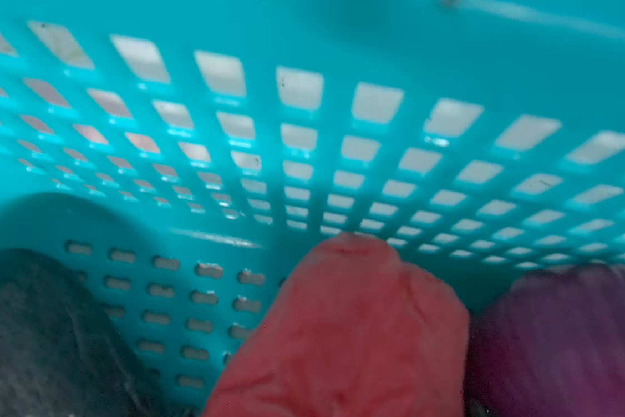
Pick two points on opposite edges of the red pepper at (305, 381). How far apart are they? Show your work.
Actual size ≈ 5.5 cm
Edge pixels: (220, 377), (462, 391)
Size in the image = √((462 - 220)² + (391 - 377)²) = 242 px
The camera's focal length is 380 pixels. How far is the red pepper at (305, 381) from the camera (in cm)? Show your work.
Distance from the camera = focal length · actual size / size in the image = 380 · 5.5 / 242 = 8.6 cm
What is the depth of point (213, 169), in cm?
8.3
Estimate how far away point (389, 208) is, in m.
0.090
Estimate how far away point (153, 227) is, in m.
0.131
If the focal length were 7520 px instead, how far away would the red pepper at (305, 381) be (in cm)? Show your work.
Distance from the camera = focal length · actual size / size in the image = 7520 · 5.5 / 242 = 170.9 cm
